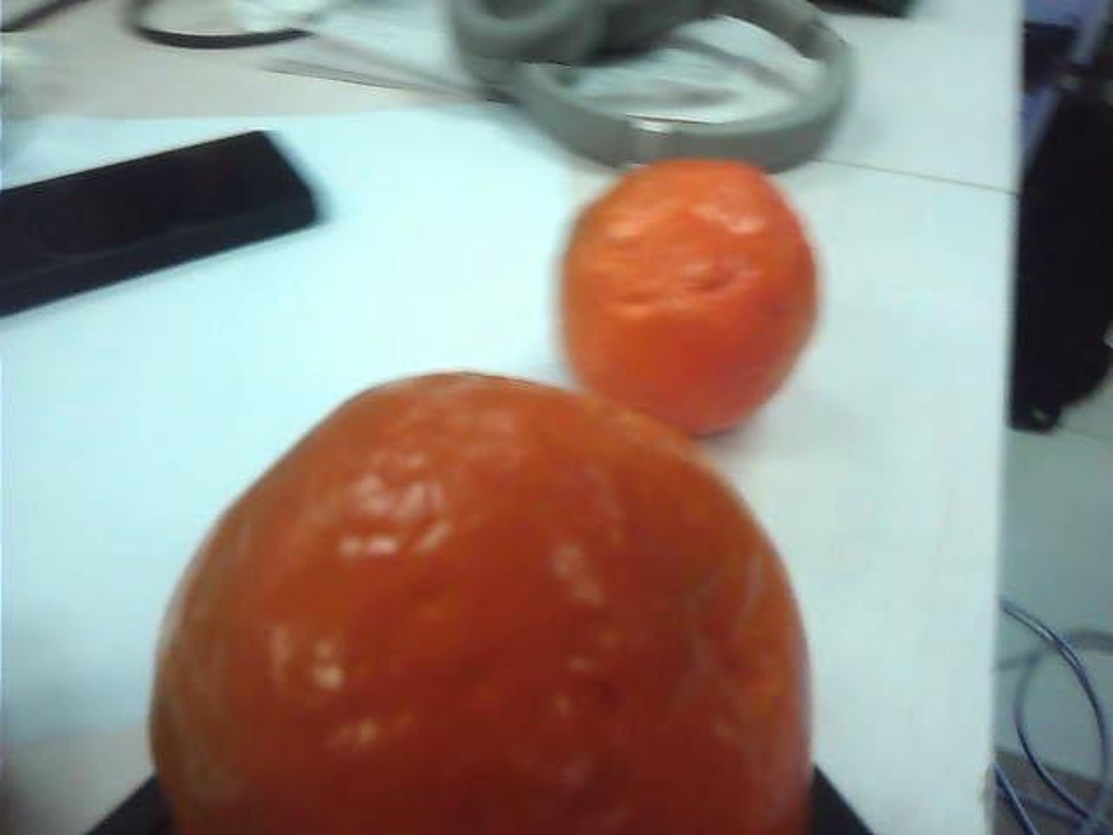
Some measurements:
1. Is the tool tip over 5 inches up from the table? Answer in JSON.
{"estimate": false}
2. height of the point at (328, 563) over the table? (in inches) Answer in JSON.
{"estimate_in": 4.5}
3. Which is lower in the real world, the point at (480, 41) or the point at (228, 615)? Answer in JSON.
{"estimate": "point at (480, 41)"}
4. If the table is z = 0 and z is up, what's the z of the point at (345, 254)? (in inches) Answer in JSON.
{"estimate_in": 0.0}
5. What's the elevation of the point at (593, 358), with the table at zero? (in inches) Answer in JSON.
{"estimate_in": 1.5}
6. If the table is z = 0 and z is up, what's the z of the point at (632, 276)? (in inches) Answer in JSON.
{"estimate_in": 2.4}
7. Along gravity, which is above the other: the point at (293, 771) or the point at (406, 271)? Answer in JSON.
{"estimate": "point at (293, 771)"}
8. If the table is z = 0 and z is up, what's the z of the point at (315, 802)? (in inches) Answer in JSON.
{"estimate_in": 4.2}
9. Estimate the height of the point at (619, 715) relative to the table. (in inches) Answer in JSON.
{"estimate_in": 4.2}
